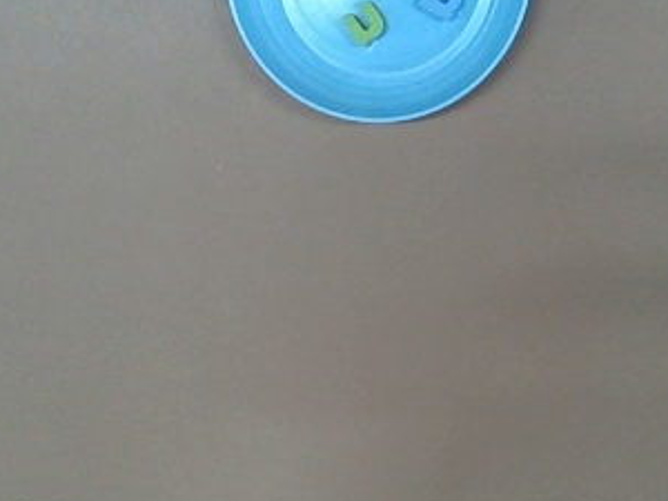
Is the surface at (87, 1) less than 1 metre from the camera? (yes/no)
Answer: Yes.
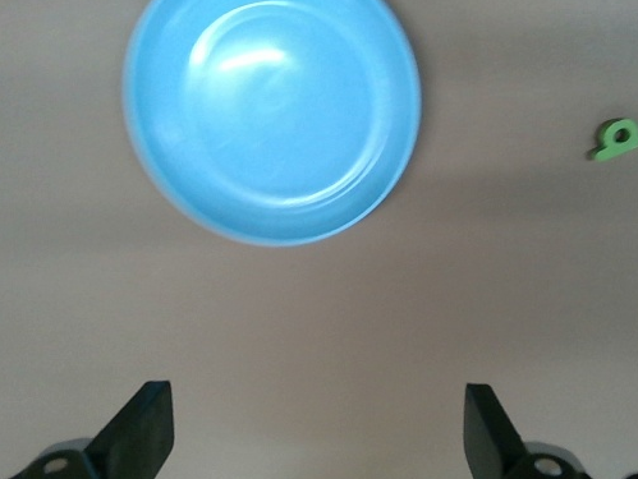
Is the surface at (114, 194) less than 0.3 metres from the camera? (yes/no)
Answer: No.
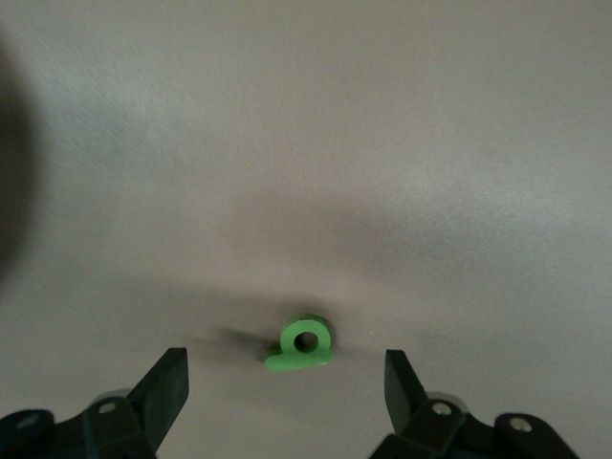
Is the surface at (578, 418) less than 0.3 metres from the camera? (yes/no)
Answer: Yes.
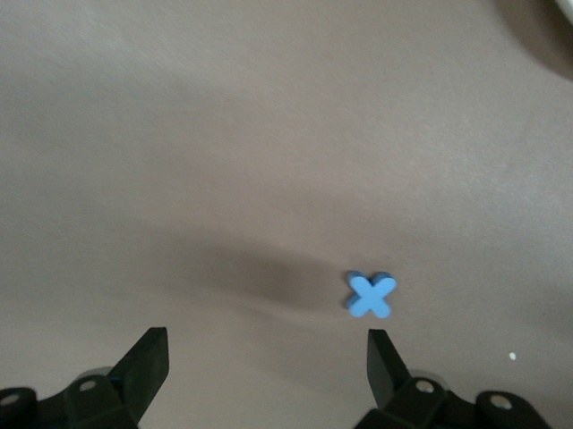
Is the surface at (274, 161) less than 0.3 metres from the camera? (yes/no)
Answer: Yes.
